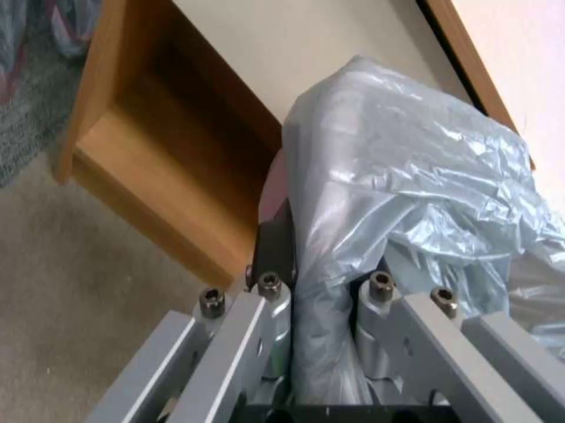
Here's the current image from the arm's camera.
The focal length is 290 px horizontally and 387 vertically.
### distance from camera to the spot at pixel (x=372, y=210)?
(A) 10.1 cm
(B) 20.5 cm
(A) 10.1 cm

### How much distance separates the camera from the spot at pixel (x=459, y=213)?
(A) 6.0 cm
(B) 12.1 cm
(B) 12.1 cm

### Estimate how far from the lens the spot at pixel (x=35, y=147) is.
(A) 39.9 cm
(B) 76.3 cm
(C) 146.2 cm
(A) 39.9 cm

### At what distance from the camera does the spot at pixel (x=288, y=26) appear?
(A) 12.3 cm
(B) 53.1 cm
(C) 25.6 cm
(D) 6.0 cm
(C) 25.6 cm

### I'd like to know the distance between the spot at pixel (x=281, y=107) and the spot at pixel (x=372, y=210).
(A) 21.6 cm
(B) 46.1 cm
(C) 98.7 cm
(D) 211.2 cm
(A) 21.6 cm

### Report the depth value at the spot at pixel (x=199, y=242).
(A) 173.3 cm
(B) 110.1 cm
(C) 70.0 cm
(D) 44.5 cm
(D) 44.5 cm

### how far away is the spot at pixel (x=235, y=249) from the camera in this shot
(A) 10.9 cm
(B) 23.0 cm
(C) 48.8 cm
(C) 48.8 cm

